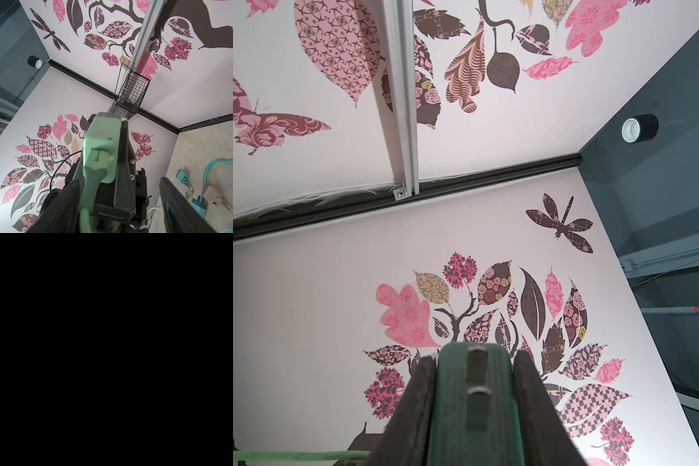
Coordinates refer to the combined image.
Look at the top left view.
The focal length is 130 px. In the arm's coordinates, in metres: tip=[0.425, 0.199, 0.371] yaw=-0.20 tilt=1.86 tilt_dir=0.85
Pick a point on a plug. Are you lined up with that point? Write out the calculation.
Plug: pixel (103, 145)
Going straight down, the gripper lands at: (117, 185)
Error right in the picture ~ 0.018 m, after correcting for the viewing angle (in raw pixels, the point is left of the landing spot)
Error up in the picture ~ -0.005 m, after correcting for the viewing angle (in raw pixels, the point is above the landing spot)
Picture right, in the arm's axes = (cos(yaw), sin(yaw)) = (cos(-0.20), sin(-0.20)) = (0.980, -0.199)
Picture up, in the arm's axes = (-sin(yaw), cos(yaw)) = (0.199, 0.980)
Move = error right * picture right + error up * picture up = 0.018 * (0.980, -0.199) + (-0.005) * (0.199, 0.980) = (0.017, -0.008) m
Goal = tip + move = (0.425, 0.199) + (0.017, -0.008) = (0.442, 0.191) m
Distance to move = sqrt(0.017**2 + (-0.008)**2) = 0.019 m
Lined up (within 0.02 m)? 0.019 < 0.02, so yes
